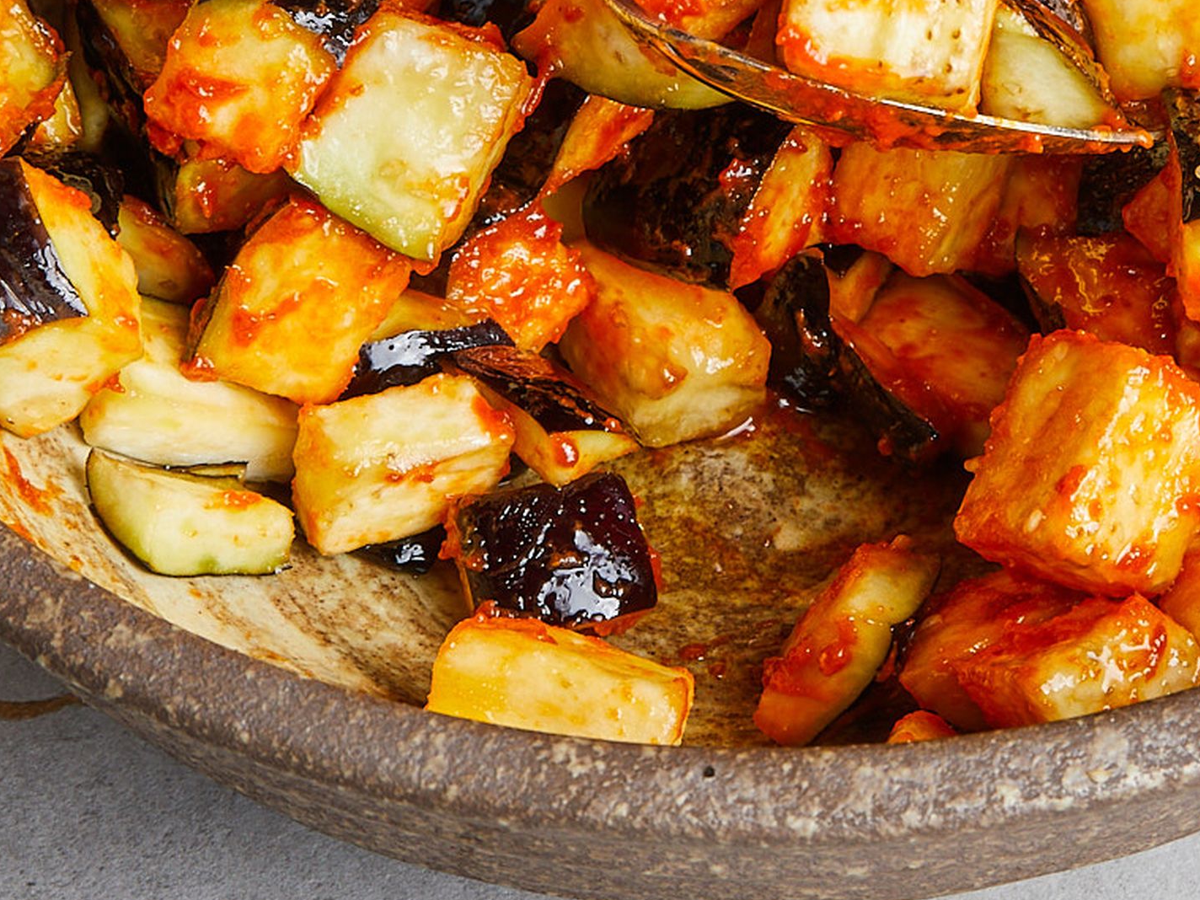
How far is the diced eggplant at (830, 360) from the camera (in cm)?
39.8
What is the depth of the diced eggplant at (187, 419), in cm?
37.9
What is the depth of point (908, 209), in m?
0.397
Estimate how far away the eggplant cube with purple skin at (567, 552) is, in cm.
37.0
